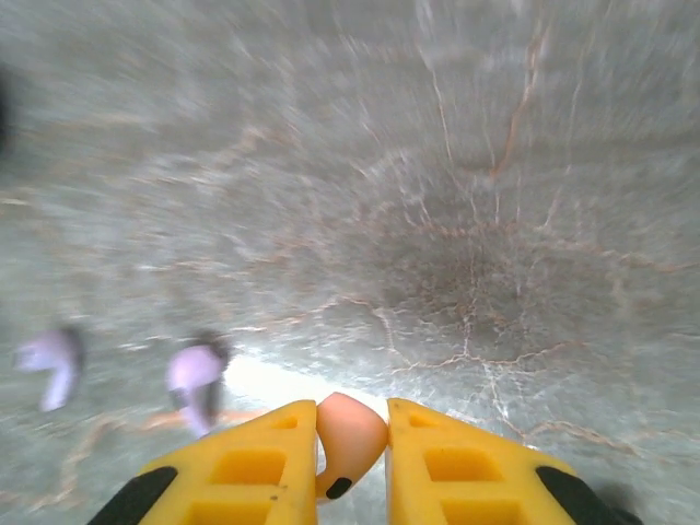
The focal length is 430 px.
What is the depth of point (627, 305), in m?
0.121
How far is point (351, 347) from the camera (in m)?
0.140
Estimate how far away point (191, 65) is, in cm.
13.9
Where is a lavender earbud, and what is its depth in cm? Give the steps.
Location: (195, 369)
Edge pixels: (185, 419), (201, 345)
Apparent span = sqrt((201 - 185)**2 + (419 - 345)**2) = 76 px
True span ~ 2.6 cm
Distance from the camera = focal length * true span / apparent span = 430 * 2.6 / 76 = 14.7 cm
